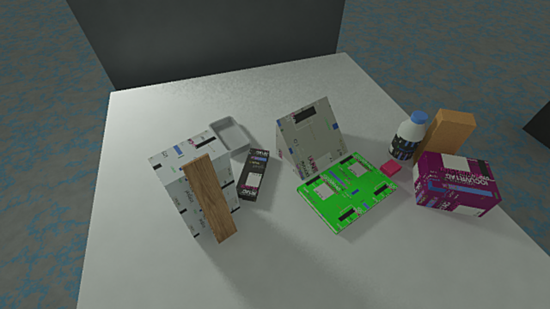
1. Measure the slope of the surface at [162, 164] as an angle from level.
Roughly 0 degrees
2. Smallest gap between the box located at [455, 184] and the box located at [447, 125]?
Roughly 12 millimetres
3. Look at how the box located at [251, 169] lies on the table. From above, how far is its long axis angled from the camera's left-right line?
Roughly 78 degrees
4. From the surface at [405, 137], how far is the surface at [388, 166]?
Roughly 76 millimetres
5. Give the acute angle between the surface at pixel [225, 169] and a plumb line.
Roughly 0 degrees
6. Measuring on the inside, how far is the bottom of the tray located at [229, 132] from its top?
Roughly 17 millimetres
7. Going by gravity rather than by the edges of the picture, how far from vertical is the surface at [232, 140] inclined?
Roughly 90 degrees
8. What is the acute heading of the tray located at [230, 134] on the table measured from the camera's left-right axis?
Roughly 57 degrees
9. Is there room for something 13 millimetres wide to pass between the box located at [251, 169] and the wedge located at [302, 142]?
Yep
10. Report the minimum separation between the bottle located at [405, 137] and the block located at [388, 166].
Roughly 7 millimetres
